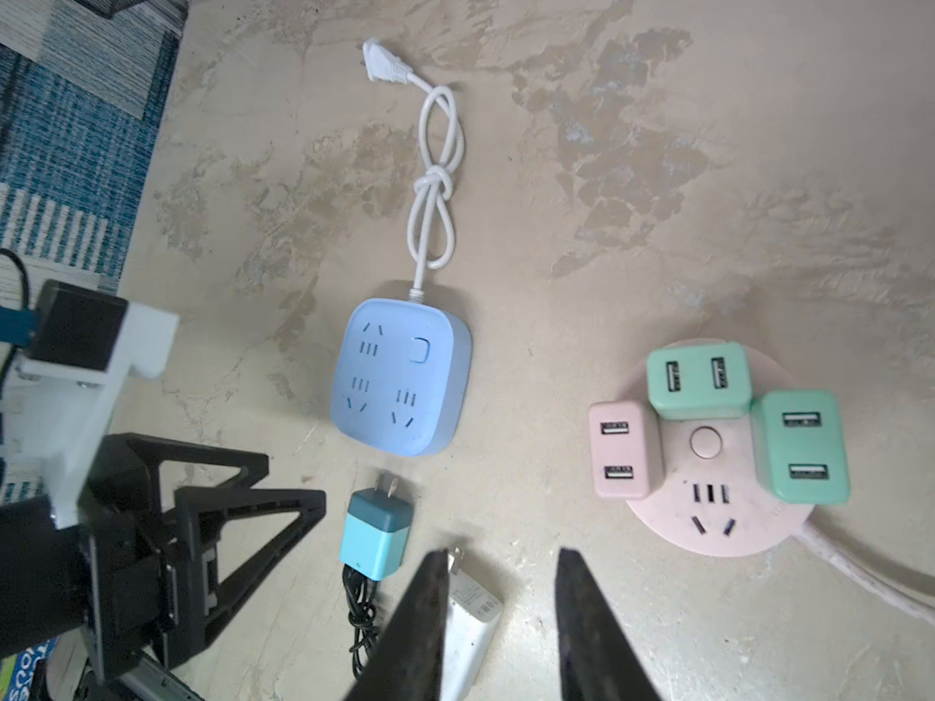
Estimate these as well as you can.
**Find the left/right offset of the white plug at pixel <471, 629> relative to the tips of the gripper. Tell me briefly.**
1.9 centimetres to the left or so.

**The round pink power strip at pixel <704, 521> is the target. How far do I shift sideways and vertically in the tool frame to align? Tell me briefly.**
Move 9.9 centimetres to the right and 8.7 centimetres down.

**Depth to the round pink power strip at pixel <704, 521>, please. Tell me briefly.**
About 21.8 centimetres from the camera.

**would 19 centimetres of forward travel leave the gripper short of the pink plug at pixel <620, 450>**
no

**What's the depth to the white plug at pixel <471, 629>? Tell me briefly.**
That's 25.7 centimetres.

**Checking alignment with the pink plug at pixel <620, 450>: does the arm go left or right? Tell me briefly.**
Right, judging by the image.

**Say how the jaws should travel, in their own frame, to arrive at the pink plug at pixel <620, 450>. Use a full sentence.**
Shift 5.1 centimetres to the right, 4.2 centimetres down and 9.1 centimetres forward.

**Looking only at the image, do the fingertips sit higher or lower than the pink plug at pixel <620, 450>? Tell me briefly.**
In the image, the fingertips appear lower than the pink plug at pixel <620, 450>.

